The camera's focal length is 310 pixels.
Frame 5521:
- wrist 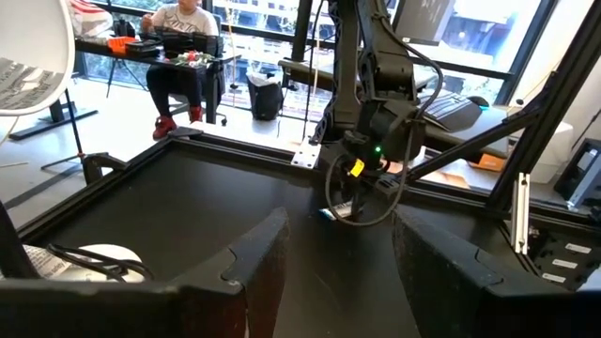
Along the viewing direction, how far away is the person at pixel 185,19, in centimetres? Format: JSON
{"value_cm": 220}

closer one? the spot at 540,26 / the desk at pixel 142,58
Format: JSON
{"value": "desk at pixel 142,58"}

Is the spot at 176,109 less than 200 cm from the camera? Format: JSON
{"value": false}

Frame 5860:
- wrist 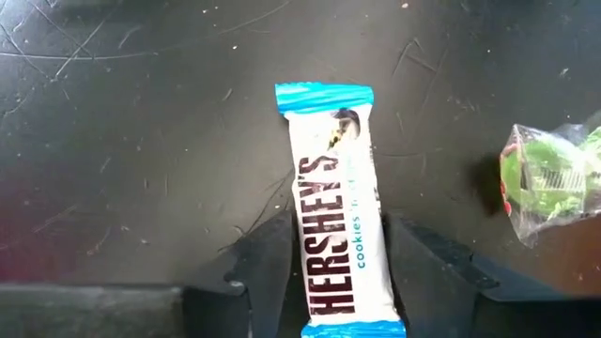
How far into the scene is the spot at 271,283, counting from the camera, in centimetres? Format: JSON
{"value_cm": 8}

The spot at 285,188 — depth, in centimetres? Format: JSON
{"value_cm": 10}

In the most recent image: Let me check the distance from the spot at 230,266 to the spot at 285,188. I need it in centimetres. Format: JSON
{"value_cm": 4}

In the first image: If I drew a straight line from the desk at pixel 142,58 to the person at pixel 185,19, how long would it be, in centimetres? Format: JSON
{"value_cm": 61}

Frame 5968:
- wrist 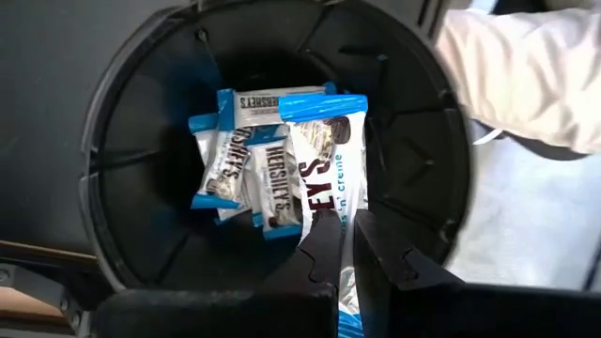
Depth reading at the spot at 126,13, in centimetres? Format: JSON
{"value_cm": 23}

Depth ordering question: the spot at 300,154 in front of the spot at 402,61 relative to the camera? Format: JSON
{"value": true}

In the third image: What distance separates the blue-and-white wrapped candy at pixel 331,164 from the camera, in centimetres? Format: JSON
{"value_cm": 10}

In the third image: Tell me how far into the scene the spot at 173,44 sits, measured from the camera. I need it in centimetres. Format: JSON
{"value_cm": 13}

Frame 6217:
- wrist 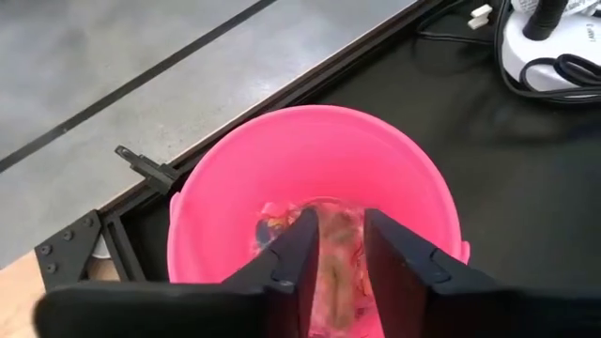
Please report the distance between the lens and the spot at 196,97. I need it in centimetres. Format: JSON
{"value_cm": 138}

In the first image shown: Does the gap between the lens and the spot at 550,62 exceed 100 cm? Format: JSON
{"value": true}

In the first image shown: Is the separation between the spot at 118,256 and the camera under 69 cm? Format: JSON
{"value": true}

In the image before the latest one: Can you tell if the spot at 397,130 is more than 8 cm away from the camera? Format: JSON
{"value": true}

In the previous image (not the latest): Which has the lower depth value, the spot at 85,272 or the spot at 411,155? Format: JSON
{"value": "spot at 411,155"}

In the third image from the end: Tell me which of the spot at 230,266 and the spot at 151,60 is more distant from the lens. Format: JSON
{"value": "spot at 151,60"}

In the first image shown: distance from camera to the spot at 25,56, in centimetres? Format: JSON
{"value_cm": 20}

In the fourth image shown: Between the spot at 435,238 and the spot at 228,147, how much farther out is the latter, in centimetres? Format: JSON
{"value_cm": 3}

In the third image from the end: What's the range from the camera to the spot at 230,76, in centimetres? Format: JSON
{"value_cm": 11}

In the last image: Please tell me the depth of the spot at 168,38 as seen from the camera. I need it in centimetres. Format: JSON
{"value_cm": 158}

